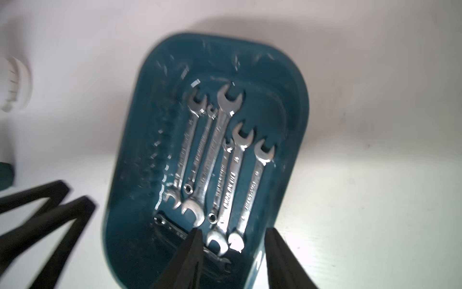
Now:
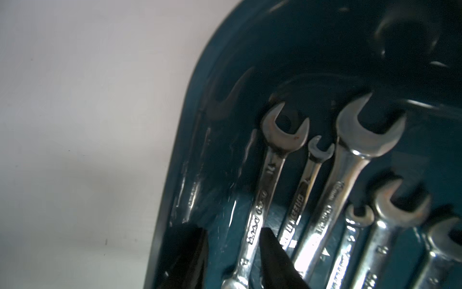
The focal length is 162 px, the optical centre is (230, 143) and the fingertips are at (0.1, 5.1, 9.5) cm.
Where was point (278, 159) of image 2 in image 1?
[194, 116]
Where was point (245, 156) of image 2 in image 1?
[178, 116]
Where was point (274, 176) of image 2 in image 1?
[192, 125]
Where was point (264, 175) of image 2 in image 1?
[187, 125]
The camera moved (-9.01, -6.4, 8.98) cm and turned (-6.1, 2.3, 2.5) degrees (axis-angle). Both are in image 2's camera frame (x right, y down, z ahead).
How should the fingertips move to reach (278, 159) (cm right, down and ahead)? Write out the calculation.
In image 1: (194, 116)
Lens distortion: small
Without the rotation = (194, 116) rotated by (6.1, -2.3, -2.5) degrees = (185, 99)
Parallax in x = 185 - 278 = -93 px
Pixels from centre = 185 - 230 = -45 px
Depth = (focal length * move right - pixels from centre * move ahead) / parallax = (162 * (-9.01) - (-45) * 8.98) / (-93) = (-1459.62 - (-404.1)) / (-93) = -1055.52 / (-93) = 11.3 cm
Right of the camera = (x - centre x) * depth / focal length = (278 - 230) * 11.3 / 162 = 3.3 cm
Down from the camera = (y - centre y) * depth / focal length = (159 - 143) * 11.3 / 162 = 1.1 cm
From the fingertips = (right, down, depth) - fingertips = (3.3, 1.1, 11.3) - (0.1, 5.1, 9.5) = (3.2, -4.0, 1.8) cm
Is that point where the fingertips would close? no
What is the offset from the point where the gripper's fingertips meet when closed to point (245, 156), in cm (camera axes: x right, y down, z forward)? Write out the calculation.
In image 1: (178, 116)
Lens distortion: small
Without the rotation = (178, 116) rotated by (6.1, -2.3, -2.5) degrees = (168, 100)
Parallax in x = 168 - 245 = -77 px
Pixels from centre = 168 - 230 = -62 px
Depth = (focal length * move right - pixels from centre * move ahead) / parallax = (162 * (-9.01) - (-62) * 8.98) / (-77) = (-1459.62 - (-556.76)) / (-77) = -902.86 / (-77) = 11.7 cm
Right of the camera = (x - centre x) * depth / focal length = (245 - 230) * 11.7 / 162 = 1.1 cm
Down from the camera = (y - centre y) * depth / focal length = (156 - 143) * 11.7 / 162 = 0.9 cm
From the fingertips = (right, down, depth) - fingertips = (1.1, 0.9, 11.7) - (0.1, 5.1, 9.5) = (1.0, -4.2, 2.2) cm
Is that point where the fingertips would close? no
